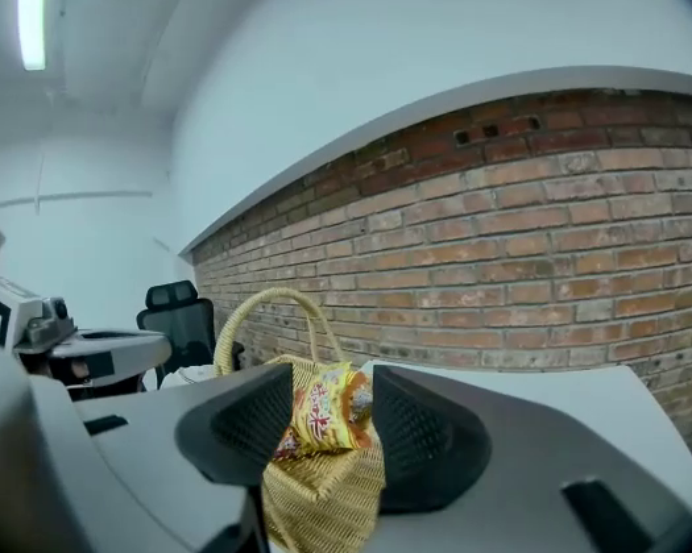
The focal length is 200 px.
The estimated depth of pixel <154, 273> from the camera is 58 in.
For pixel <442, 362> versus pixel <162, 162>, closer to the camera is pixel <442, 362>.
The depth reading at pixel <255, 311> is 43 in.
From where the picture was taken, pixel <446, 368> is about 21 in away.
